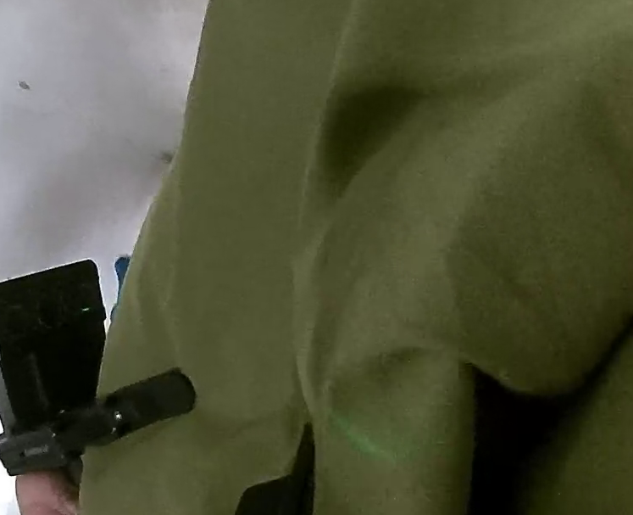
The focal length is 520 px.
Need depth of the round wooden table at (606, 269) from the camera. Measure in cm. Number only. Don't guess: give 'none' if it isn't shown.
none
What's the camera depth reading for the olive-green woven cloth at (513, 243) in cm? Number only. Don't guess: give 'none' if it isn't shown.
6.7
